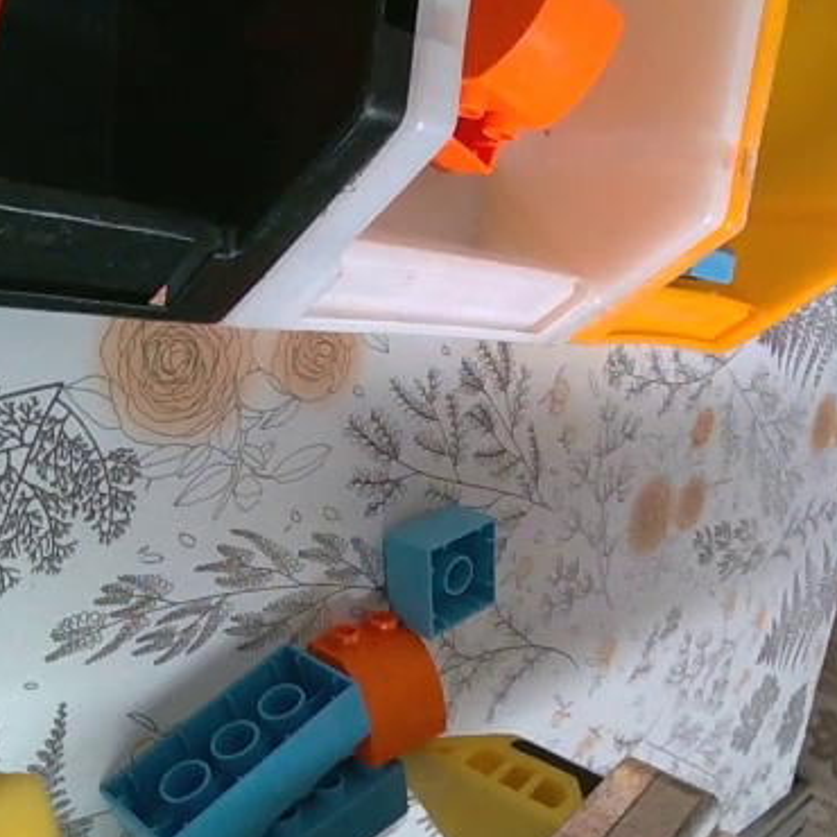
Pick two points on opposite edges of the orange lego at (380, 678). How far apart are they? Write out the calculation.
Physical span ≈ 4.1 cm
Edge pixels: (356, 624), (413, 748)
Span in the image = √((413 - 356)² + (748 - 624)²) = 136 px
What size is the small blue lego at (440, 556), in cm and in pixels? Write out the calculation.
Physical span ≈ 3.7 cm
Edge pixels: (437, 513), (447, 630)
Span in the image = √((447 - 437)² + (630 - 513)²) = 117 px
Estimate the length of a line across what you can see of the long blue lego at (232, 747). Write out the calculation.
Physical span ≈ 3.6 cm
Edge pixels: (201, 707), (281, 811)
Span in the image = √((281 - 201)² + (811 - 707)²) = 131 px
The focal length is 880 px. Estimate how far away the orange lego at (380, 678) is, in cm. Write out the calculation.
Distance from the camera = focal length · physical span / span in the image = 880 · 4.1 / 136 = 26.5 cm
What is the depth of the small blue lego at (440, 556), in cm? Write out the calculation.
Distance from the camera = focal length · physical span / span in the image = 880 · 3.7 / 117 = 27.8 cm
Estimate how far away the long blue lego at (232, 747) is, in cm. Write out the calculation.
Distance from the camera = focal length · physical span / span in the image = 880 · 3.6 / 131 = 24.2 cm
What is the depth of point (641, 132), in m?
0.238
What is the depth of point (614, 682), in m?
0.428
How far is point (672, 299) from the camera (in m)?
0.291
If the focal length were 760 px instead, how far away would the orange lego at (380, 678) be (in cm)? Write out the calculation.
Distance from the camera = focal length · physical span / span in the image = 760 · 4.1 / 136 = 22.9 cm
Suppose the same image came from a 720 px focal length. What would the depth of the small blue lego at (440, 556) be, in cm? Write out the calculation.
Distance from the camera = focal length · physical span / span in the image = 720 · 3.7 / 117 = 22.8 cm
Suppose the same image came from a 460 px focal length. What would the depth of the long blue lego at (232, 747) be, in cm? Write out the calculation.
Distance from the camera = focal length · physical span / span in the image = 460 · 3.6 / 131 = 12.6 cm
